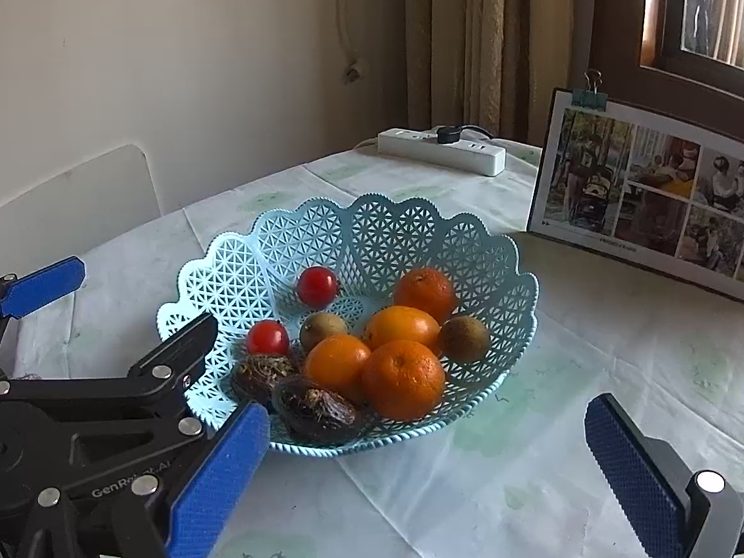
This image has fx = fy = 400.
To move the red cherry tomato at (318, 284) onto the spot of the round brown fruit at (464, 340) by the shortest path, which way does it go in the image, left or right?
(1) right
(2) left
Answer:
1
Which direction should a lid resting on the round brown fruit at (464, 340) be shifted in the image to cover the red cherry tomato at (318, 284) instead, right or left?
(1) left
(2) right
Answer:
1
